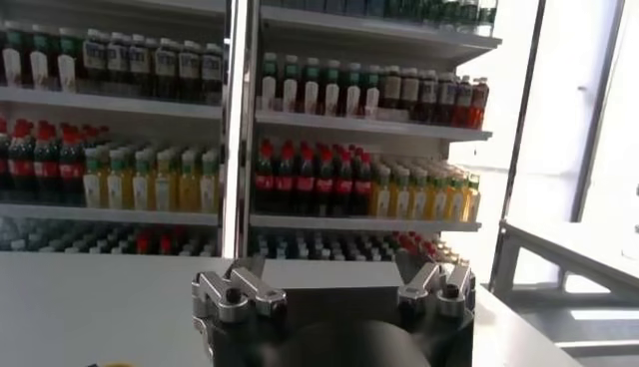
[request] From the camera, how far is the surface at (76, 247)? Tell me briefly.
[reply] That's 1116 millimetres.
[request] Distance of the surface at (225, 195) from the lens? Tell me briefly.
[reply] Somewhere near 1019 millimetres.
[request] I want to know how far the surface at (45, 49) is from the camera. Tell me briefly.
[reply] It's 1013 millimetres away.
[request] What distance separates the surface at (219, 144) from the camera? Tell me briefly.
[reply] Estimated at 1429 millimetres.
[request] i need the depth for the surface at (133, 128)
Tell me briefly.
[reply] The depth is 1373 millimetres.
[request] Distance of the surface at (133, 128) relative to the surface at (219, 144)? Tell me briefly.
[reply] Around 353 millimetres.
